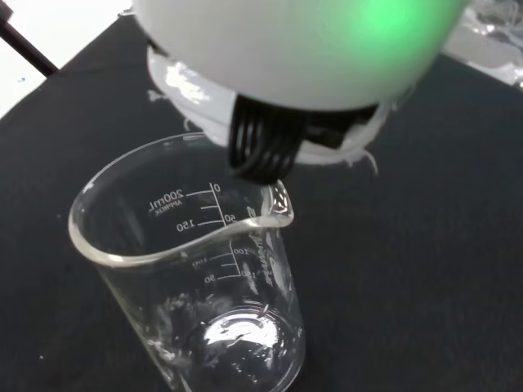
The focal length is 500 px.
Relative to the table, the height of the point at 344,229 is 0.0 inches.
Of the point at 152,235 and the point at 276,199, the point at 276,199 is higher.
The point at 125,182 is 3.4 inches above the table.
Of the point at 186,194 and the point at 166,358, the point at 166,358 is lower.
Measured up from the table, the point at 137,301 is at 3.0 inches.
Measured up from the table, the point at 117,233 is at 2.9 inches.
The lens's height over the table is 7.5 inches.
